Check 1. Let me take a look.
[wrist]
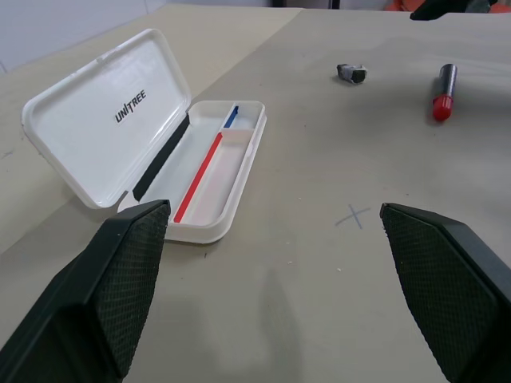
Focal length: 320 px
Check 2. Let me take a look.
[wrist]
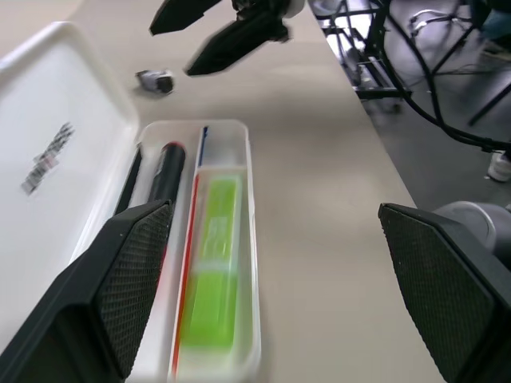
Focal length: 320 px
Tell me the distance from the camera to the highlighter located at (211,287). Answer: It's 6.2 inches away.
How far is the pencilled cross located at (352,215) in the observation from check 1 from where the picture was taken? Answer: Roughly 9.3 inches.
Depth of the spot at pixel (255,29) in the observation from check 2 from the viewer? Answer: I'd say 8.9 inches.
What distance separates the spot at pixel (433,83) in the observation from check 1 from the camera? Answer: The camera is 15.1 inches from the spot at pixel (433,83) in the observation from check 1.
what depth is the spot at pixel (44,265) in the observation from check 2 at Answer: About 5.7 inches.
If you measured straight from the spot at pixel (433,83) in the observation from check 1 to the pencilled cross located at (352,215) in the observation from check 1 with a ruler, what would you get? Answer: Around 10.2 inches.
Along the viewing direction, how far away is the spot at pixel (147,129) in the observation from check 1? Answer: The spot at pixel (147,129) in the observation from check 1 sits about 10.7 inches away.
